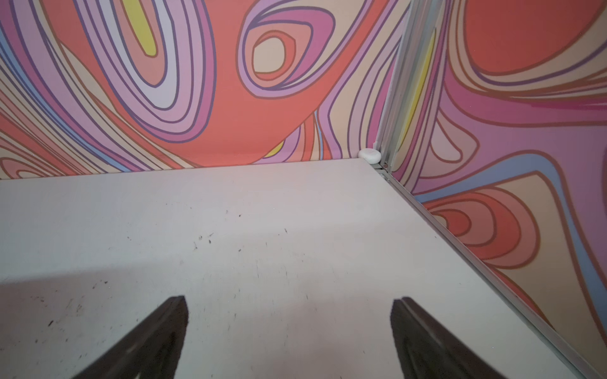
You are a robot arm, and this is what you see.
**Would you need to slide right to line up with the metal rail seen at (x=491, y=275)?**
yes

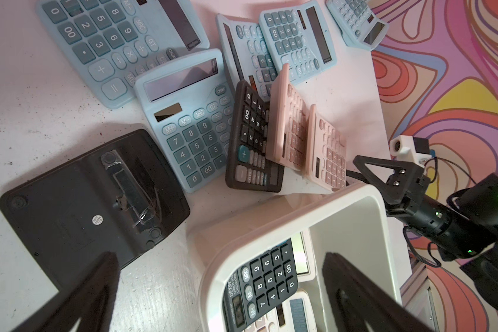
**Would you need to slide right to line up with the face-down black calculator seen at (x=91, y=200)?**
no

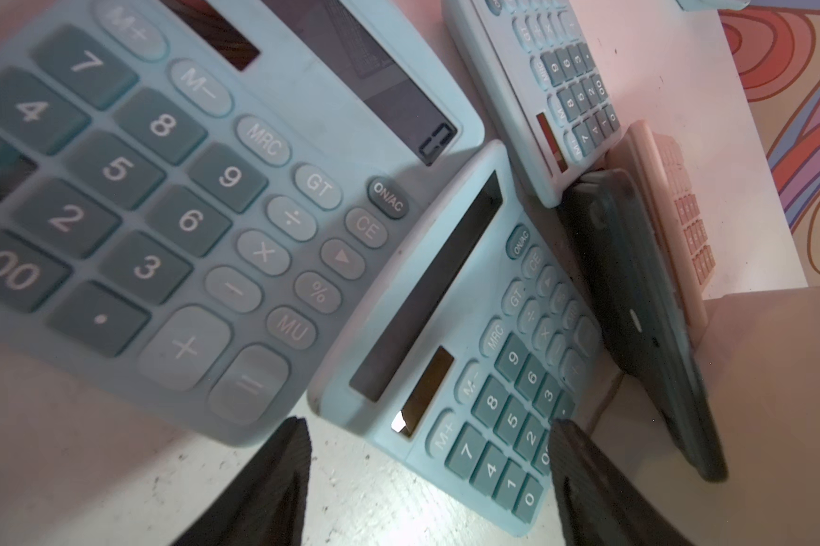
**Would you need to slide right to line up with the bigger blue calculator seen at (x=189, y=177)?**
no

